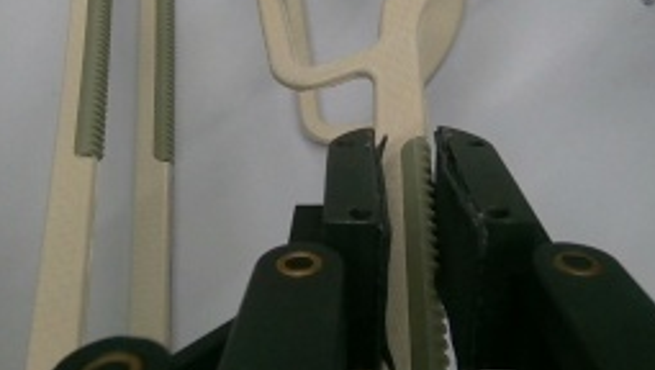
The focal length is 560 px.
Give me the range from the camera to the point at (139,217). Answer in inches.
7.0
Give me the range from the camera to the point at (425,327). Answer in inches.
3.3
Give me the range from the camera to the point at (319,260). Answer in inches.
2.8
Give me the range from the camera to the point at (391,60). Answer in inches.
3.9
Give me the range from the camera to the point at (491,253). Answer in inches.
2.9
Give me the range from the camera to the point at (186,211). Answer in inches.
7.1
